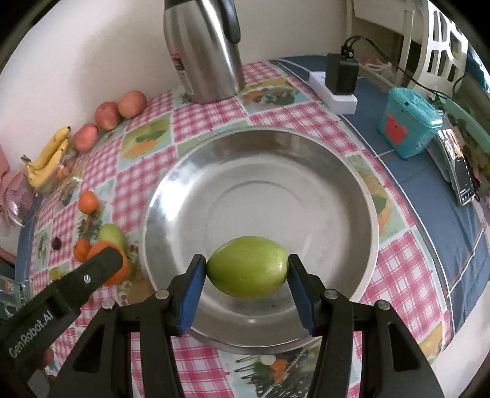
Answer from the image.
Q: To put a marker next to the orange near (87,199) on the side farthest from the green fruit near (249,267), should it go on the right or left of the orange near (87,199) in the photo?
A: left
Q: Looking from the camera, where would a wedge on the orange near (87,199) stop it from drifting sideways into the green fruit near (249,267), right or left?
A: right
